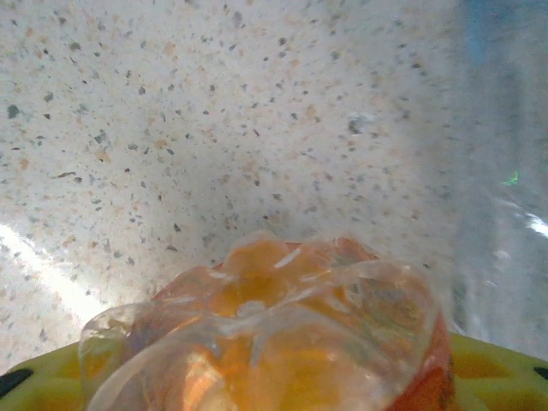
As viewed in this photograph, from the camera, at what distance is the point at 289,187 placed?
123 millimetres

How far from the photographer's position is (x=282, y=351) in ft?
0.202

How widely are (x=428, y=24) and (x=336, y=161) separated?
0.207ft

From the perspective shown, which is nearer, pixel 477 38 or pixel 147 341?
pixel 147 341

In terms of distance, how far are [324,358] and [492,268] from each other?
11.6 cm

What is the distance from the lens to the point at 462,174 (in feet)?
0.440

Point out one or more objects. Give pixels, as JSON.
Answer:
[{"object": "orange bottle", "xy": [266, 335]}]

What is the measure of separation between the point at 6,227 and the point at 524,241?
19.8 cm

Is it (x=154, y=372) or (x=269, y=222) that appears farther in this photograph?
(x=269, y=222)

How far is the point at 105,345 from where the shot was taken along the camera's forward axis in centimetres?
7.2

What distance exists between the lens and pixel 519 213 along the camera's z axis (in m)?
0.140

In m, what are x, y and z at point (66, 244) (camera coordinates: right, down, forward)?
(-0.071, 0.012, 0.113)

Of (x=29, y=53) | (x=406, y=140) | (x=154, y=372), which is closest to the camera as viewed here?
(x=154, y=372)

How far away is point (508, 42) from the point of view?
0.132m

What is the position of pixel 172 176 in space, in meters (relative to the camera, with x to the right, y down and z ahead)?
(-0.036, -0.011, 0.116)

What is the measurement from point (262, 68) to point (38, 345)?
12.3 centimetres

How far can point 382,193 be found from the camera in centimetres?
12.9

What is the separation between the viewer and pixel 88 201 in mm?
113
